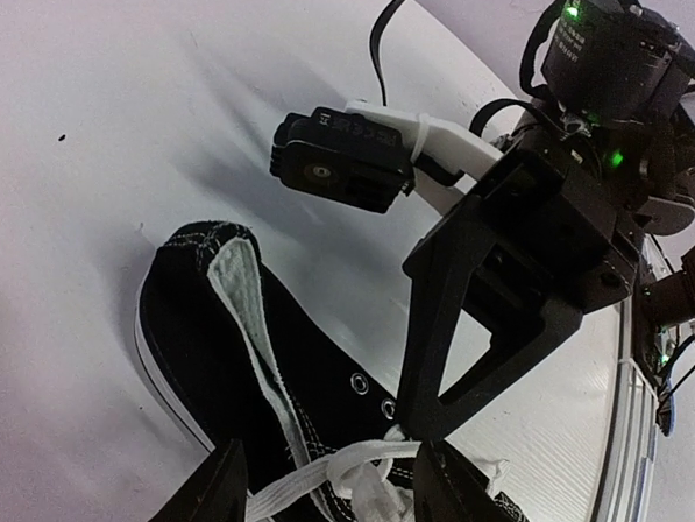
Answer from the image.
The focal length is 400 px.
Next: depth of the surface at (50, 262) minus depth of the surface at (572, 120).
-2.4cm.
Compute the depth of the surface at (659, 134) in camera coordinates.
15.2cm.
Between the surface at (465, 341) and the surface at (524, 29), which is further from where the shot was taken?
The surface at (524, 29).
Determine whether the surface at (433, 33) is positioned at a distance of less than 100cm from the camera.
Yes.
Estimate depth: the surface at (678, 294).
35.6cm.
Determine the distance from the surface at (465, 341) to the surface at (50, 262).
23.0cm.
